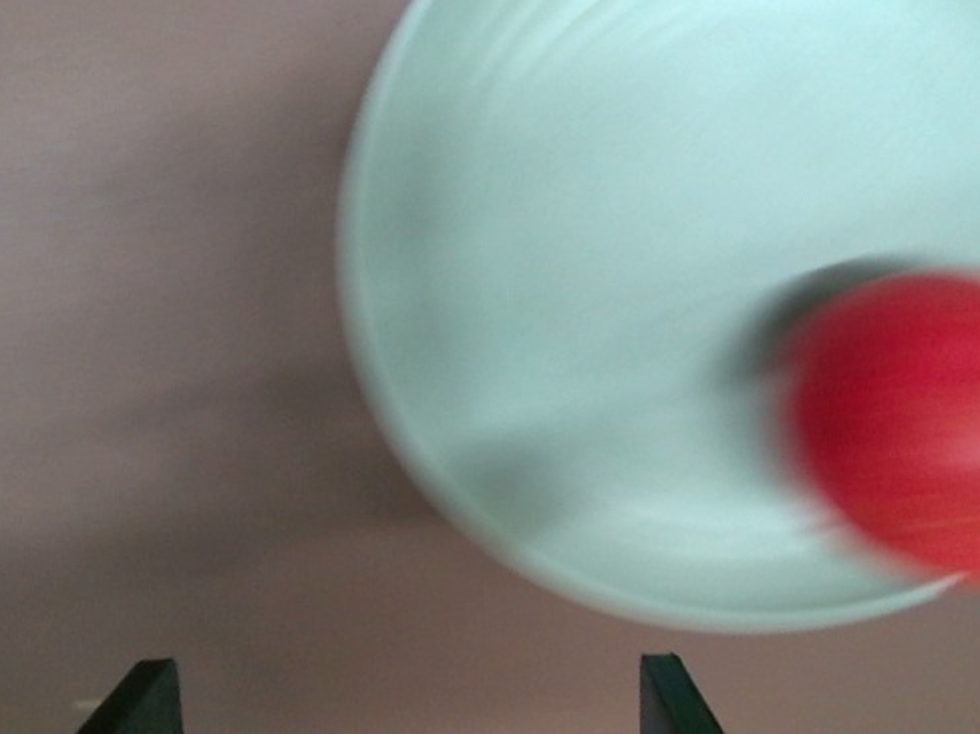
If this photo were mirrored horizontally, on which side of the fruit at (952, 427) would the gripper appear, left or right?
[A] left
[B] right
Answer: [B]
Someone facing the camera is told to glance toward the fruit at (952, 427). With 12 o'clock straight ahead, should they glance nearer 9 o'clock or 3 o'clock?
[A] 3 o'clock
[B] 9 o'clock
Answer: [B]
